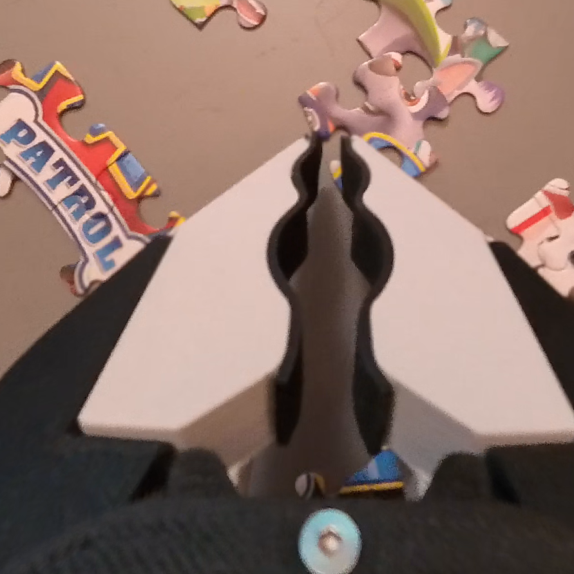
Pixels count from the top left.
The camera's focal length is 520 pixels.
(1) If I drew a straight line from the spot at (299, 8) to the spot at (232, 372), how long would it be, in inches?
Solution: 5.2in
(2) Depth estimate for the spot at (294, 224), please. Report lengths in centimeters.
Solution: 10.1cm
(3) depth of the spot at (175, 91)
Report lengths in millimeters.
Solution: 165mm
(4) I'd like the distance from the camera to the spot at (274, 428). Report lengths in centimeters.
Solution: 7.9cm
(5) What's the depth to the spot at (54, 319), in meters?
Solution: 0.180m
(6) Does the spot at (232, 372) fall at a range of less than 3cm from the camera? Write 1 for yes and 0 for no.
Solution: 0
